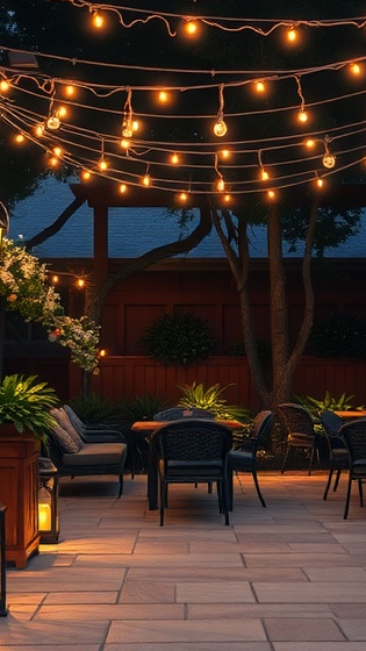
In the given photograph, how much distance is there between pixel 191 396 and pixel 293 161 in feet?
11.5

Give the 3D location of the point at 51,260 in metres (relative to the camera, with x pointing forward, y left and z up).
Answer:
(18.34, 1.83, 0.90)

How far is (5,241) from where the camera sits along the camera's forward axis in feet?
30.5

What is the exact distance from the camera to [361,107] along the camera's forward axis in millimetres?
14800

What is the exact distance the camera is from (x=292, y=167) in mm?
15103

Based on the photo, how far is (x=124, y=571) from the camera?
8084 millimetres

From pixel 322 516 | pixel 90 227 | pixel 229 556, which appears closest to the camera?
pixel 229 556

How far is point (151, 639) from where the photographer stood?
6.14m

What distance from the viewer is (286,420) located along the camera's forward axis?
45.5 feet

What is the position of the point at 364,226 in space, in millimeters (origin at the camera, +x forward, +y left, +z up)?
(24123, -3344, 1830)

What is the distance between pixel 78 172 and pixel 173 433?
6334 mm

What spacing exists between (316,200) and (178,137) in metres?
1.83

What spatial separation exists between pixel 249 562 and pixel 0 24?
9.52 meters

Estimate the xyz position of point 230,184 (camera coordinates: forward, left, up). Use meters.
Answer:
(13.75, -0.50, 1.48)

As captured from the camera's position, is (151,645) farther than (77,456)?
No

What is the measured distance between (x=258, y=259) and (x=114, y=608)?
38.1 feet

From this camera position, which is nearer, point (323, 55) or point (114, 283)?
point (323, 55)

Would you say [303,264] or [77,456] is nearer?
[77,456]

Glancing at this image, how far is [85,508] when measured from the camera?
1148 cm

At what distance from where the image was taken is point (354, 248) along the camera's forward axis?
22719 mm

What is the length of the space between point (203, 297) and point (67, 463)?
664cm

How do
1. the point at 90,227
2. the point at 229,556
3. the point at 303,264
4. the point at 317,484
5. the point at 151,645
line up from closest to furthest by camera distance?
the point at 151,645, the point at 229,556, the point at 317,484, the point at 303,264, the point at 90,227

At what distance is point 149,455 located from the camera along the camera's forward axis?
10.9 metres
